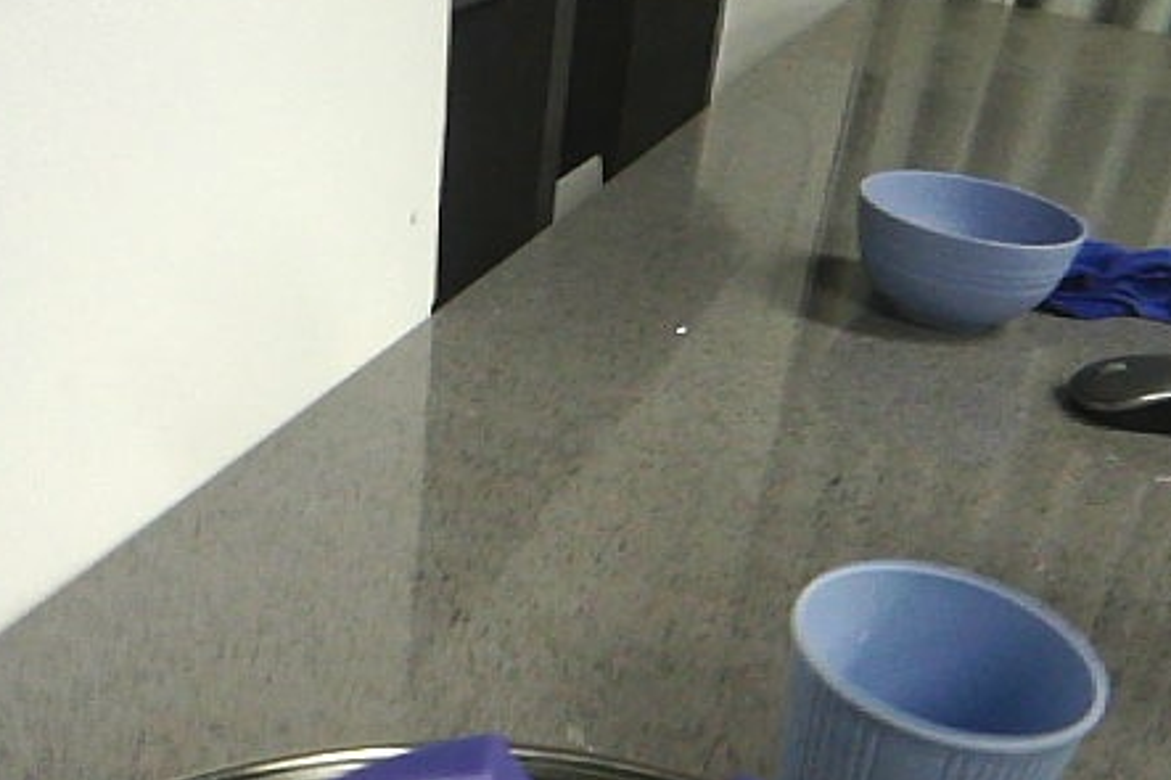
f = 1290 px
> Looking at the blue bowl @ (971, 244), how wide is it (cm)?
13.1 centimetres.
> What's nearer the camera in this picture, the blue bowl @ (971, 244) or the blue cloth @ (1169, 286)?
The blue bowl.
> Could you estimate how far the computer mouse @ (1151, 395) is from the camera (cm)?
73.1 centimetres.
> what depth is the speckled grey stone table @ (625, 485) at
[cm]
61.1 centimetres.
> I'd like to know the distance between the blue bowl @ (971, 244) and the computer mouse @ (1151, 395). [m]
0.137 metres.
